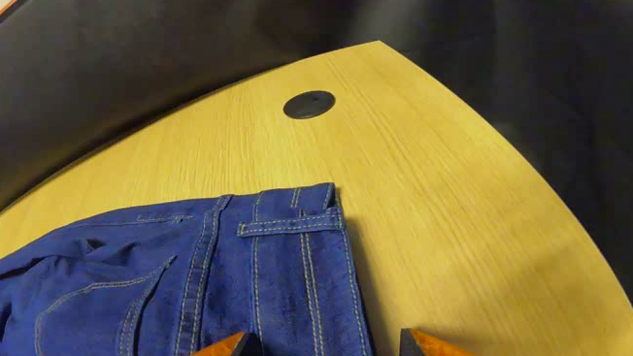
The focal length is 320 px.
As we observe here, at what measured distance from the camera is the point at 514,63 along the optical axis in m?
0.428

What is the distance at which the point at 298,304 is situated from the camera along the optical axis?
15.1 centimetres

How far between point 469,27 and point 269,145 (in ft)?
1.306

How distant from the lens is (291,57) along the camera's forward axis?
1.381 ft

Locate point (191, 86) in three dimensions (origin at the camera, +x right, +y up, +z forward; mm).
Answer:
(-178, 153, 408)

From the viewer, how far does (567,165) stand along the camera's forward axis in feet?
1.370

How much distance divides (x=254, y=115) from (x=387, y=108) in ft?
0.476

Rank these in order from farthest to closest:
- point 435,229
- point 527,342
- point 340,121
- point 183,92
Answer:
point 183,92 → point 340,121 → point 435,229 → point 527,342

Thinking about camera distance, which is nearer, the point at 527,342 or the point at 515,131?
the point at 527,342

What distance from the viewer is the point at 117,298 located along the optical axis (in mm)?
174

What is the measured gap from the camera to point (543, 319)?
12.0 cm

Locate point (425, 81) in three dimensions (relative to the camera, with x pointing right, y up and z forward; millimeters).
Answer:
(117, 121, 310)

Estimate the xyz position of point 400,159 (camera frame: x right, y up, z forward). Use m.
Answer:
(0.064, 0.017, 0.233)

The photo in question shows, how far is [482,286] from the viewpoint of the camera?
14.6 centimetres

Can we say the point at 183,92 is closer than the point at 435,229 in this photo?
No

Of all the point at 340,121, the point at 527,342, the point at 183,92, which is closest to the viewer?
the point at 527,342

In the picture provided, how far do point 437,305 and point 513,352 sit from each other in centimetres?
5.5

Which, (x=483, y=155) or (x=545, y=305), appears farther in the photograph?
(x=483, y=155)

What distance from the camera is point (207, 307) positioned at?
158 millimetres

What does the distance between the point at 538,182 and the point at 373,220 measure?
12.8cm

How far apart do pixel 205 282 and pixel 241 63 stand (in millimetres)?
349

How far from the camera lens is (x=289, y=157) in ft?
0.877

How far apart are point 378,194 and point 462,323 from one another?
0.112 m
